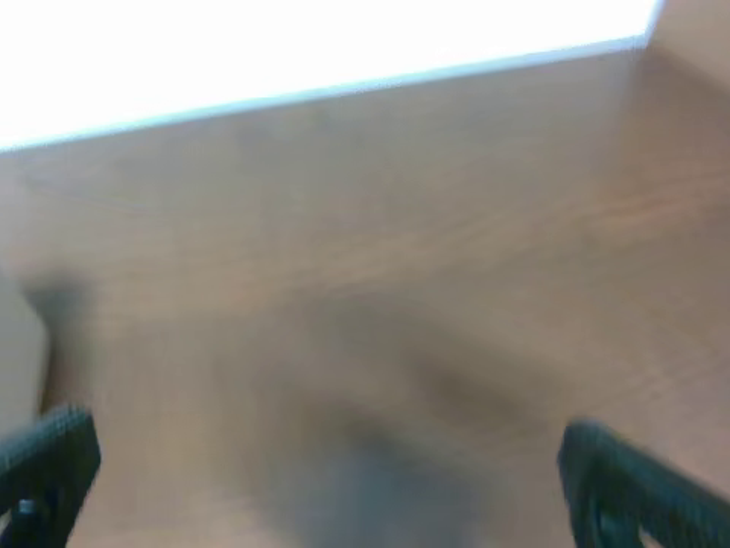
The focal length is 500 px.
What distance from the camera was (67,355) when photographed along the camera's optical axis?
1.136ft

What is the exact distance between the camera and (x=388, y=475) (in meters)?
0.284

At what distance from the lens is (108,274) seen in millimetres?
404

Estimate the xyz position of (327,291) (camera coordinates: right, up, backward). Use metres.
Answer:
(-0.030, -0.014, -0.383)

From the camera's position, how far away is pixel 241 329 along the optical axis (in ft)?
1.180

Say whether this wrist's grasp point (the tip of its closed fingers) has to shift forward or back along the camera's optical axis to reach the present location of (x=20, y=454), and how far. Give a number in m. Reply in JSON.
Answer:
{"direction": "back", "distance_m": 0.020}

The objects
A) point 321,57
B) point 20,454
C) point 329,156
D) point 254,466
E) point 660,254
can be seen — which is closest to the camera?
point 20,454

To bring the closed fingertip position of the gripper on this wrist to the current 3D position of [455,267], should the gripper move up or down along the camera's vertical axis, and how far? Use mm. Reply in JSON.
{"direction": "up", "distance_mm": 40}

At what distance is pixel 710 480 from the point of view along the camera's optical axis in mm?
280

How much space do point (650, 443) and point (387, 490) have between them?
0.502ft

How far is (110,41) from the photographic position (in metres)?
0.522

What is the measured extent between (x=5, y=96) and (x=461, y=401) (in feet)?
1.949

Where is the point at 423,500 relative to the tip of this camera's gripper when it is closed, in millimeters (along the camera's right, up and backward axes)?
(40, -90, -180)

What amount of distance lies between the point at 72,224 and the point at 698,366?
519mm

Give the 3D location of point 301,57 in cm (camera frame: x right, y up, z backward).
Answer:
(-7.7, 26.3, -59.1)

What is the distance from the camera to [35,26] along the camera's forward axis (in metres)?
0.492

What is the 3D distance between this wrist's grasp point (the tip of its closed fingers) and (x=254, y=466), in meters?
0.217

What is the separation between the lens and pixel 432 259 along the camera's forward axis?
0.404 meters

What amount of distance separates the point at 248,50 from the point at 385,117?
0.181m

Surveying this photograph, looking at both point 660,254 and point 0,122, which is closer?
point 660,254

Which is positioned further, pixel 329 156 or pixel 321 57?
pixel 321 57

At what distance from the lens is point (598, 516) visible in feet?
0.281

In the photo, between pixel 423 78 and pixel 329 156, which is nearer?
pixel 329 156

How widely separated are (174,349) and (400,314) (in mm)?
167

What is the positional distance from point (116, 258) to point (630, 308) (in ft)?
1.350

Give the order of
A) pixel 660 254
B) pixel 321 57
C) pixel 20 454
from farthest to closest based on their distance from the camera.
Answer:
pixel 321 57
pixel 660 254
pixel 20 454

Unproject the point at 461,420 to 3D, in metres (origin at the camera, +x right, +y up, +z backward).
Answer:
(0.058, -0.089, -0.307)
